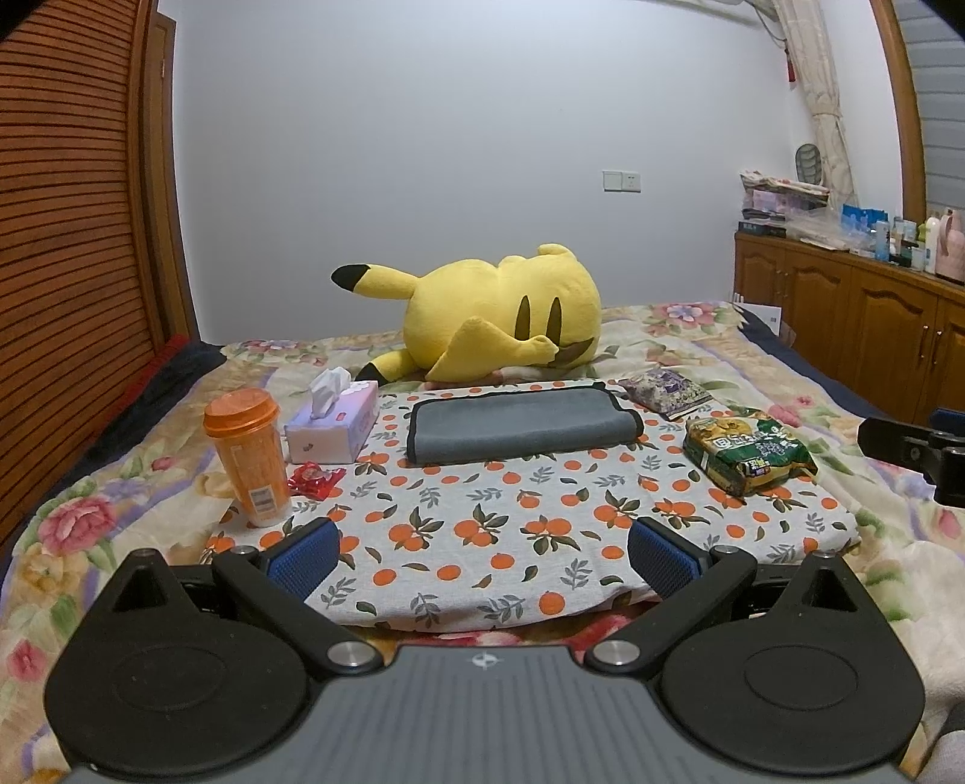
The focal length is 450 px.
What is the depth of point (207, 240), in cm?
161.8
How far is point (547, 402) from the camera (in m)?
0.658
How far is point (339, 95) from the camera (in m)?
1.430
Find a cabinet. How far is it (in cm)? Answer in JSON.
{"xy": [856, 313], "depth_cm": 109.9}
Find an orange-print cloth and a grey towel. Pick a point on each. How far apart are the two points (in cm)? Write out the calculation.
Orange-print cloth: pixel (512, 531), depth ≈ 42.2 cm
Grey towel: pixel (518, 425), depth ≈ 58.3 cm
Gap across the image ≈ 10.0 cm
Depth gap = 58.3 - 42.2 = 16.1 cm
Straight-line distance = √(gap across the image² + depth gap²) = √(10.0² + 16.1²) = 19.0 cm
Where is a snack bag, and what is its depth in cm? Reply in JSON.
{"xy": [747, 455], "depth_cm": 44.3}
